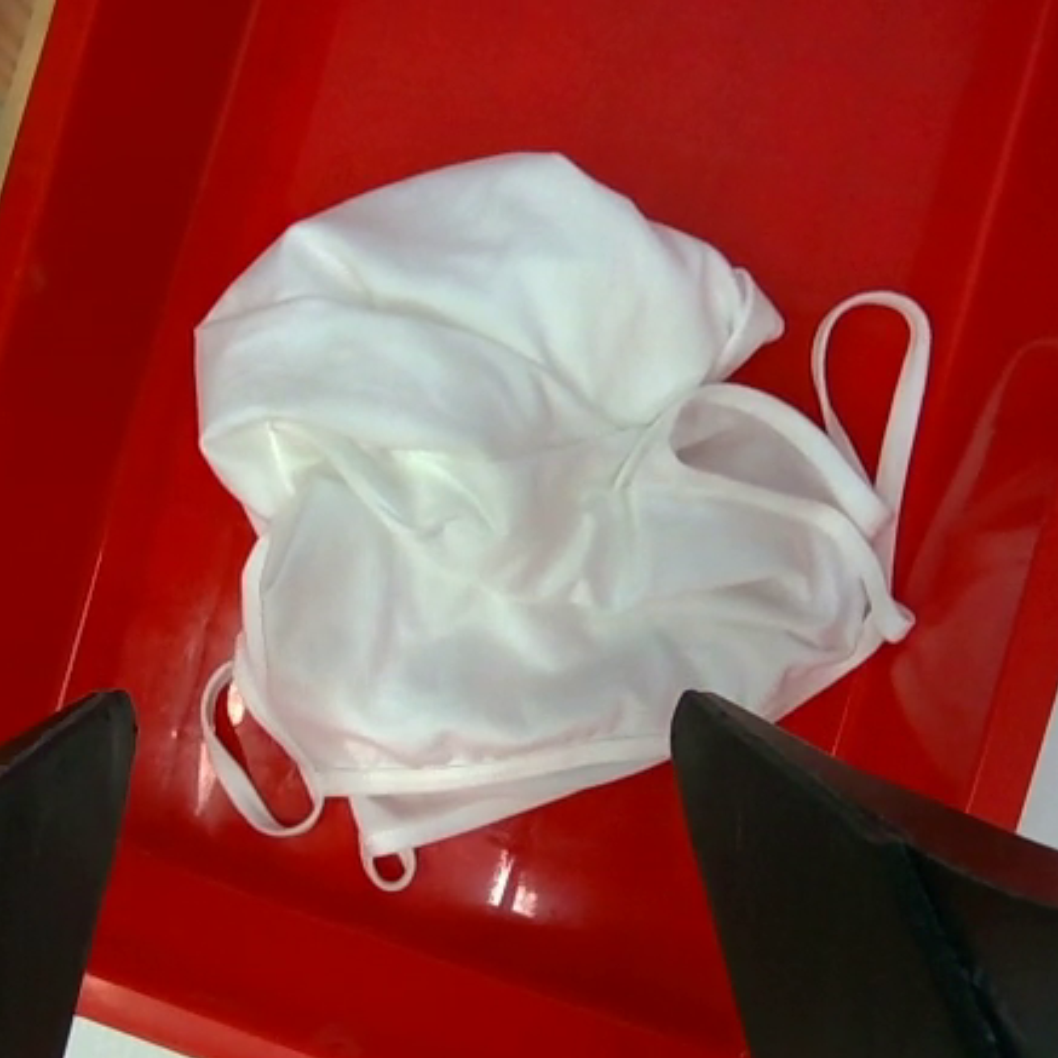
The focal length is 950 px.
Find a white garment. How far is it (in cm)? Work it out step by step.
Pixel: (533, 531)
Endpoints: (559, 157), (571, 791)
Size in pixels = √((571 − 559)² + (791 − 157)²) = 634 px
Actual size ≈ 18.7 cm
Distance from the camera = focal length × actual size / size in pixels = 950 × 18.7 / 634 = 28.0 cm
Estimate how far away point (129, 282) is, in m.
0.306
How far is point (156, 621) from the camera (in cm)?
32.8
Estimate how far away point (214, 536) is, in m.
0.326
